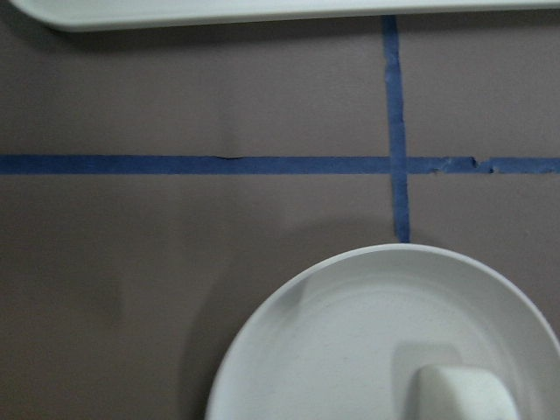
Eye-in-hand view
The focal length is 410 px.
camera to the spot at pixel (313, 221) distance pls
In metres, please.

0.222 metres

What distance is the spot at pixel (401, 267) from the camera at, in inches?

8.4 inches

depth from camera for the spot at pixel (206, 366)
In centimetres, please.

21.0 centimetres

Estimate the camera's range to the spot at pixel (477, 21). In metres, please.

0.241 metres

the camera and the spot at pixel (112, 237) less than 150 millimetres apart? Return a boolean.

false

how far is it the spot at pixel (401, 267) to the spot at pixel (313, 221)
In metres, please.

0.052 metres

